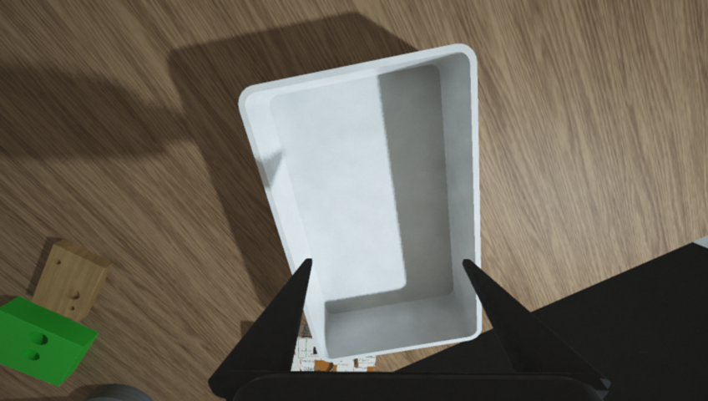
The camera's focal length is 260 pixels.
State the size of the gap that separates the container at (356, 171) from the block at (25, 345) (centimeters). 27
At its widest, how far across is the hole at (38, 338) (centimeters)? 2
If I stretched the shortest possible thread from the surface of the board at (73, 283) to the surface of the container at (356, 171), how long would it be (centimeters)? 21
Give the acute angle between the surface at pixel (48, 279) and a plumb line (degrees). 90
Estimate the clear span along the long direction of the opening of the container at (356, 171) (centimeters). 24
